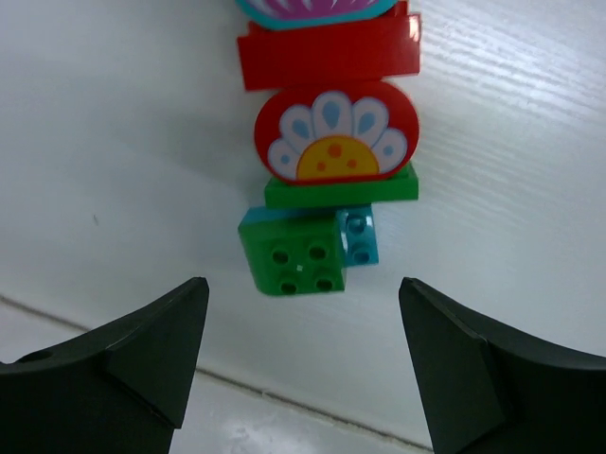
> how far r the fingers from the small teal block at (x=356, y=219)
3.9 cm.
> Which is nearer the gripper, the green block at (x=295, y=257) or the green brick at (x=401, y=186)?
The green block.
